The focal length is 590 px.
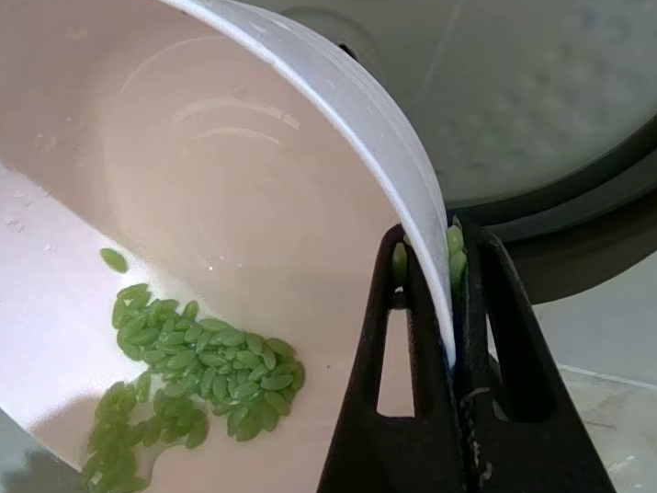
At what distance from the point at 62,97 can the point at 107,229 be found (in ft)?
0.163

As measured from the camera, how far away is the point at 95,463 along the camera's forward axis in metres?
0.190

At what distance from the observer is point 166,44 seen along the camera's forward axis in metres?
0.163

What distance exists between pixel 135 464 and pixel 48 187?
0.092 metres

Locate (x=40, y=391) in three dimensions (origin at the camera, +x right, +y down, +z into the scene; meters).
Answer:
(-0.091, 0.046, 0.194)

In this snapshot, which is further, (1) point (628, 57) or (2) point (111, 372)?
(2) point (111, 372)

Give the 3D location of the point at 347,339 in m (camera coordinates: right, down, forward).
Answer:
(0.006, 0.030, 0.189)

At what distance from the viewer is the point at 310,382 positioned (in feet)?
0.664

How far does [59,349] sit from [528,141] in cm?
17.0

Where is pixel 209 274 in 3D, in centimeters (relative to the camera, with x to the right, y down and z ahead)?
(-4.1, 1.0, 21.2)

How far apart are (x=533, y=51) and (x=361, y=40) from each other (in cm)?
5.3

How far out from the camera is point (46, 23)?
0.143 metres

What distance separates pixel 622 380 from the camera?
17.73 inches

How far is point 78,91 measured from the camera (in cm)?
17.2

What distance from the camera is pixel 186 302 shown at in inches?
8.46

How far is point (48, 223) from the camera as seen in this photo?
0.198 m

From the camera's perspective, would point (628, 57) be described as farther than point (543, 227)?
No

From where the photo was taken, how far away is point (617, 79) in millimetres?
169

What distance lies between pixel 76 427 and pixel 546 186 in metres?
0.177
